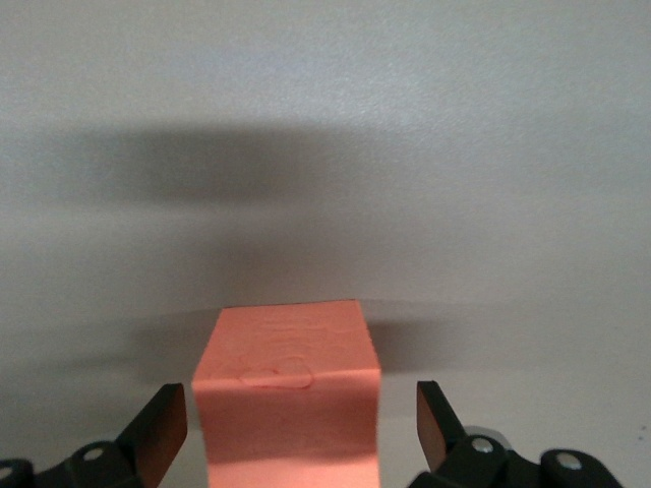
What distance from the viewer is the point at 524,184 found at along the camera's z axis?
0.171 metres

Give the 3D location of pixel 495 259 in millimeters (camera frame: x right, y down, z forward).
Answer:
(77, 6, 179)

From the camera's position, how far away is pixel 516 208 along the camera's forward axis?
0.174 metres

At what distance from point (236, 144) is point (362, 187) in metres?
0.055

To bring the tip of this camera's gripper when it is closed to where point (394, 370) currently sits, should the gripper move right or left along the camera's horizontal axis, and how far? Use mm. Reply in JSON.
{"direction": "right", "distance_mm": 43}

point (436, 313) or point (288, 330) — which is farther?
point (436, 313)

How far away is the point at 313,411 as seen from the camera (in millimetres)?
128

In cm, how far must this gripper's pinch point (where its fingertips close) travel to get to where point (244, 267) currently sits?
5.7

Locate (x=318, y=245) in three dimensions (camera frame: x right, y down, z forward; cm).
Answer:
(-0.4, 0.0, 17.3)

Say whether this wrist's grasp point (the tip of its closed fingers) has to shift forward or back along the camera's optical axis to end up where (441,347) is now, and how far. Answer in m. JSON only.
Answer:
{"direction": "forward", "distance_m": 0.025}

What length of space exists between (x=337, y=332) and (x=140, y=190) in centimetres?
9.9

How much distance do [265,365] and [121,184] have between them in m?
0.096

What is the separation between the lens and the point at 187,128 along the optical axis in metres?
0.157

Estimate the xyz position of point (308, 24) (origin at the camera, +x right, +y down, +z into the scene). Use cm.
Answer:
(-0.7, -8.5, 15.0)

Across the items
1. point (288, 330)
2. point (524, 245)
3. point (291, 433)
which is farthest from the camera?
point (524, 245)

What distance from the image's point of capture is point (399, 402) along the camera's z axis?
19.6 cm

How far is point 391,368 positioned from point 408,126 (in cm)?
11.3

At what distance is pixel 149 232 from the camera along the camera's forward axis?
0.545ft

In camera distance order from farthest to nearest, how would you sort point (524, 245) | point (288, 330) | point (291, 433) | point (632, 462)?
point (632, 462) > point (524, 245) > point (288, 330) > point (291, 433)

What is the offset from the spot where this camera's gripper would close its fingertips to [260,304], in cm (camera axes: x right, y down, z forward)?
(-2.0, -3.3, 1.6)

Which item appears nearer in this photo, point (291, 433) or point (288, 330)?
point (291, 433)

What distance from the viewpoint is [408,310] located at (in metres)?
0.183

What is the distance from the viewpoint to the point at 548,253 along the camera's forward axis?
180mm

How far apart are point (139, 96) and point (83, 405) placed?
145 mm

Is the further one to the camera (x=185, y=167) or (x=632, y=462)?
(x=632, y=462)

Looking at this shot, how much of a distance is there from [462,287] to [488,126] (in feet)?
0.234

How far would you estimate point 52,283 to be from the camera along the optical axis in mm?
169
